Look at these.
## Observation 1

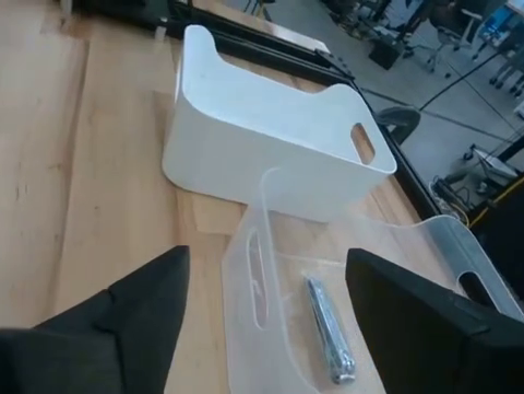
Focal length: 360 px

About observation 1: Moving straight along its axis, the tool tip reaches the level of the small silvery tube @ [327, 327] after 11.1 centimeters.
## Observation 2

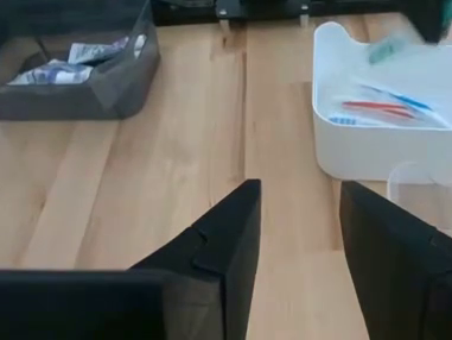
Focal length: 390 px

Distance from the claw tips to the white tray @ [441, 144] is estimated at 22.2 centimeters.
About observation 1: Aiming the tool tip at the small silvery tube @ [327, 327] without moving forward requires 5.1 centimeters right and 12.1 centimeters down.
